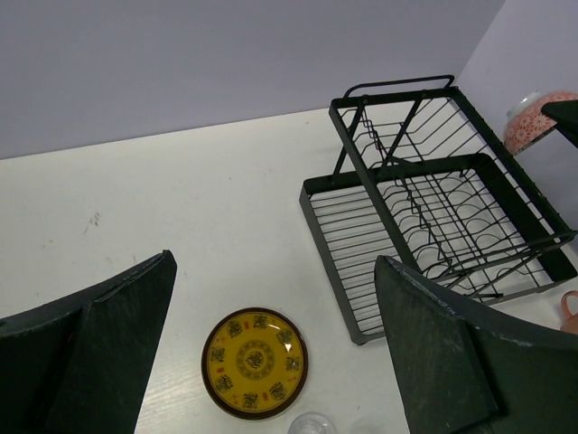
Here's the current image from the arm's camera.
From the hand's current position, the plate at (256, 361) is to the left.
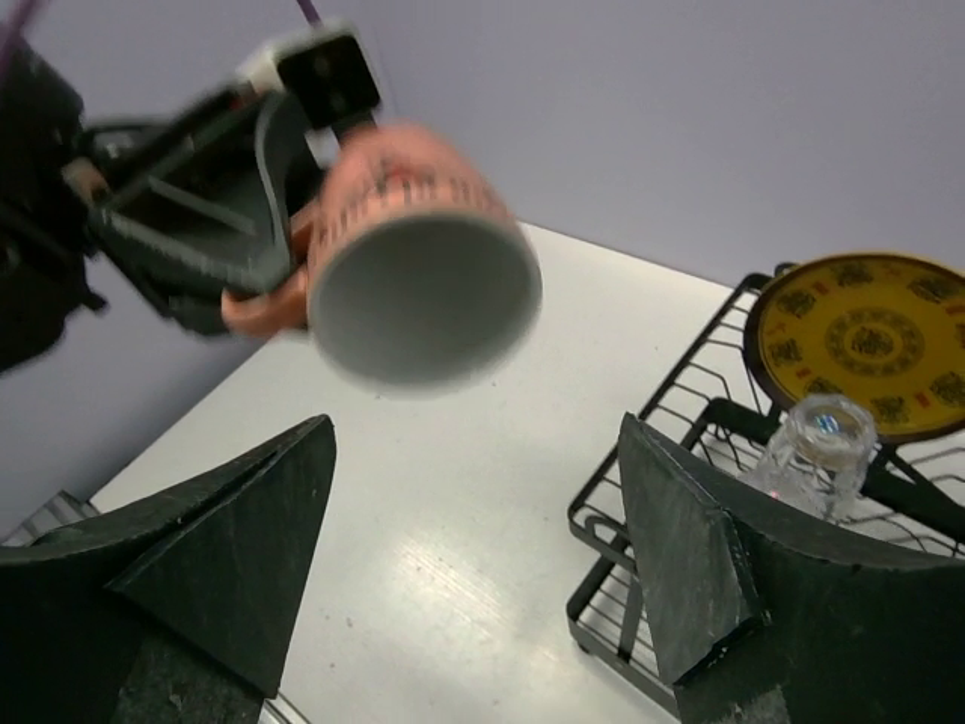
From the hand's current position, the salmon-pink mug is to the left.
